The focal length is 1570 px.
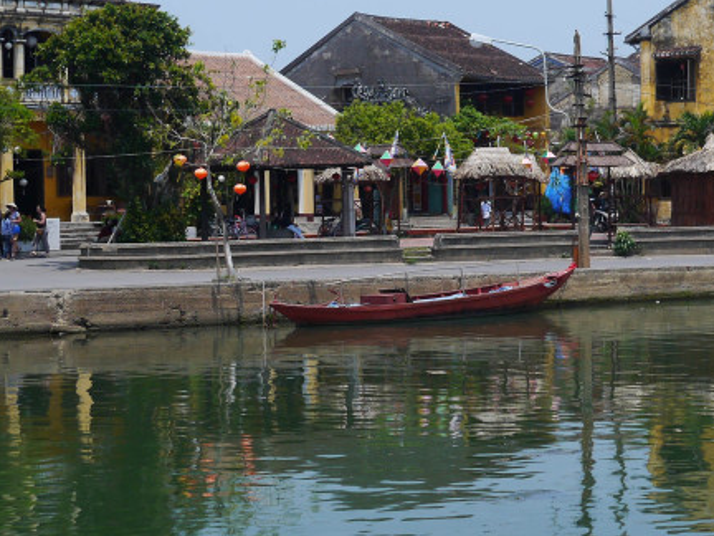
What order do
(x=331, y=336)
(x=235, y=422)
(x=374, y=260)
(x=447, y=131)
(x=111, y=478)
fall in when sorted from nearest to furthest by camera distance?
(x=111, y=478) < (x=235, y=422) < (x=331, y=336) < (x=374, y=260) < (x=447, y=131)

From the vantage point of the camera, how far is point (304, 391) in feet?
81.5

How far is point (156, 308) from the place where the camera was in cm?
3184

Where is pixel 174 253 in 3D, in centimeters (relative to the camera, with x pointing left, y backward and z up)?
(411, -3596, 32)

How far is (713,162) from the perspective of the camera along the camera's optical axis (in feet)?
149

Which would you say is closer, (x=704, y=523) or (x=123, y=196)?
(x=704, y=523)

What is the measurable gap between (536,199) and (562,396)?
22.9 m

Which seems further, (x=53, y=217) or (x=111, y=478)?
(x=53, y=217)

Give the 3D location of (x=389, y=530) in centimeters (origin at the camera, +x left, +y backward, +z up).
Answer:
(-31, -1518, -251)

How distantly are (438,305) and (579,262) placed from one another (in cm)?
491

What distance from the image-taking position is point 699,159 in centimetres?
4558

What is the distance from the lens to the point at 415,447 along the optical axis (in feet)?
64.9

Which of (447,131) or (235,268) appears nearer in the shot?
(235,268)

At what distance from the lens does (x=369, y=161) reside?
40.7 metres

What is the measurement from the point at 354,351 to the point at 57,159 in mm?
15198

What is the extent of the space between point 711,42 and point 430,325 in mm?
21671

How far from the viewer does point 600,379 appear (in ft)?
82.9

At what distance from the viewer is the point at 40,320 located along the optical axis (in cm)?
3069

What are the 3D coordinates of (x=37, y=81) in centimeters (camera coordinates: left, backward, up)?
(819, -4106, 478)

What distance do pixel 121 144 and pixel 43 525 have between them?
24767 millimetres

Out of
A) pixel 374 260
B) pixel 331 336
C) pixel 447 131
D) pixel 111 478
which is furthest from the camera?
pixel 447 131

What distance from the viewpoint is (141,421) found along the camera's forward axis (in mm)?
22061

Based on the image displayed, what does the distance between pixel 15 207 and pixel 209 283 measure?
1442 cm
